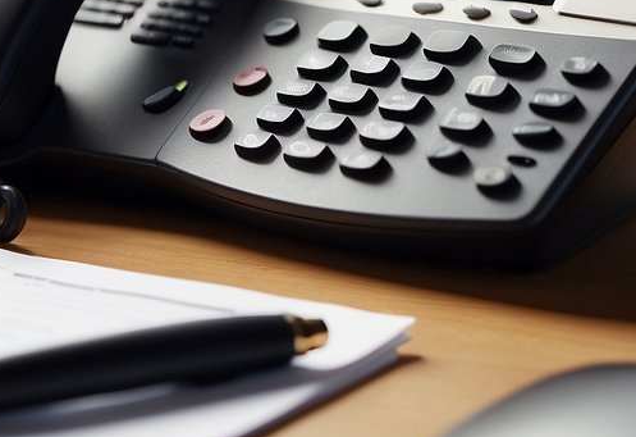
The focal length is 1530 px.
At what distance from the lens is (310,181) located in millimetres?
520

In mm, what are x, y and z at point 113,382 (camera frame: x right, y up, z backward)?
(-51, -41, -382)

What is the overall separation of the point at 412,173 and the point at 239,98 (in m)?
0.09

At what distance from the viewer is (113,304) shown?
46 centimetres

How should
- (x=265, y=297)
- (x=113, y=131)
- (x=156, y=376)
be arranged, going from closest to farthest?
(x=156, y=376) < (x=265, y=297) < (x=113, y=131)

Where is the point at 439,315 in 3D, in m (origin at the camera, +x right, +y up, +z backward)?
(0.04, -0.03, -0.48)

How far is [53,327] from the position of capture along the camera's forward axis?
0.44 metres

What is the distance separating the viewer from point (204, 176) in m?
0.54

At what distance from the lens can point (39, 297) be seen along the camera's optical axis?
0.46 metres

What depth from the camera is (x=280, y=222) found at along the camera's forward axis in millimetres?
528

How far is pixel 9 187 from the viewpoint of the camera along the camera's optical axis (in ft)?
1.76

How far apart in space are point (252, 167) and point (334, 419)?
156mm

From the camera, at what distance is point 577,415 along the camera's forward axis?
0.35 m

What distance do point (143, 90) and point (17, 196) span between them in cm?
8

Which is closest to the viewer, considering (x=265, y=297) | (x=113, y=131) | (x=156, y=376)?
(x=156, y=376)

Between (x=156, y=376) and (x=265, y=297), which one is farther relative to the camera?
(x=265, y=297)

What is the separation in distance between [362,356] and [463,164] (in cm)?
10

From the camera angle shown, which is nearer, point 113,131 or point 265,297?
point 265,297

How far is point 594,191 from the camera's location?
1.68ft

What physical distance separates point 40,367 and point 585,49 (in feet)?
0.75

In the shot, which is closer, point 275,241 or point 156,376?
point 156,376

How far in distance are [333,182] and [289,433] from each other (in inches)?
5.6

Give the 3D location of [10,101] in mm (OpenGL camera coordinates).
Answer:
(-117, 44, -577)
